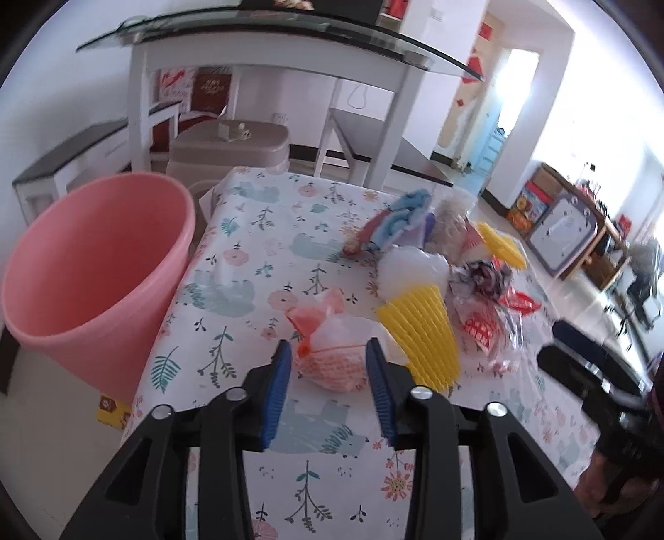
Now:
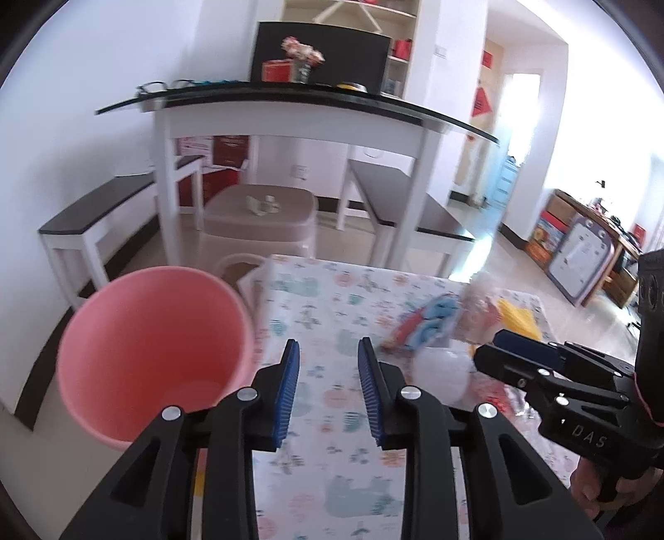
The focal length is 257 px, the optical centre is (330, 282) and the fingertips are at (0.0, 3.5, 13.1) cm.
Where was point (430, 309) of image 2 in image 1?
[398, 202]
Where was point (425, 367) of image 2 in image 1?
[393, 266]
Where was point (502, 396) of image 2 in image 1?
[486, 314]
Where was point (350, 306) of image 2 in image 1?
[311, 213]
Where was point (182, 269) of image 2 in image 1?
[142, 175]
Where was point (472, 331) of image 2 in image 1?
[449, 245]
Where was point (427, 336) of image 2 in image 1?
[394, 229]
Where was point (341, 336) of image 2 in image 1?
[298, 239]
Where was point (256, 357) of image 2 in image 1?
[200, 252]
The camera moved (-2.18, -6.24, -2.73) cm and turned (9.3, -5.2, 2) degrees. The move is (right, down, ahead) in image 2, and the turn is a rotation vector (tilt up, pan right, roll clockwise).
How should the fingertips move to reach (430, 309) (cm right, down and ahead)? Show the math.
Match in image 1: (398, 202)
Lens distortion: too large to triangulate
Depth by eye ≈ 23.2 cm
Right of the camera ≈ 9.6 cm
Down from the camera ≈ 2.6 cm
From the fingertips = (right, down, depth) - fingertips = (9.6, 2.6, 23.2) - (0.0, 3.5, 13.1) = (9.6, -0.9, 10.1) cm
Between the fingers? no
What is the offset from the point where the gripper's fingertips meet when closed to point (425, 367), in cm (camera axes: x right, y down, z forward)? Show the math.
Match in image 1: (393, 266)
Lens distortion: too large to triangulate
Depth by eye ≈ 22.5 cm
Right of the camera ≈ 9.2 cm
Down from the camera ≈ 8.2 cm
From the fingertips = (right, down, depth) - fingertips = (9.2, 8.2, 22.5) - (0.0, 3.5, 13.1) = (9.2, 4.7, 9.4) cm
Between the fingers? no
